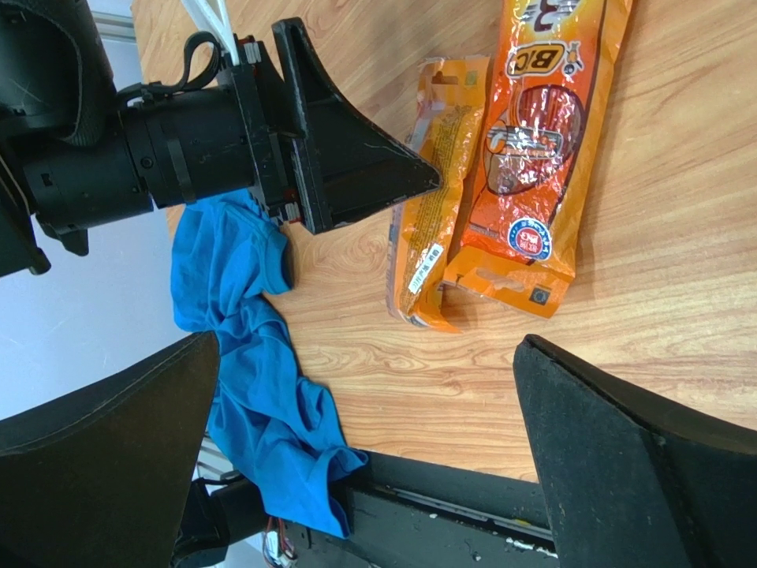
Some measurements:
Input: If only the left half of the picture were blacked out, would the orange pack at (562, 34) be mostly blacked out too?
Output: No
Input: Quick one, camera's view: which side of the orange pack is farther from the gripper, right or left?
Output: Right
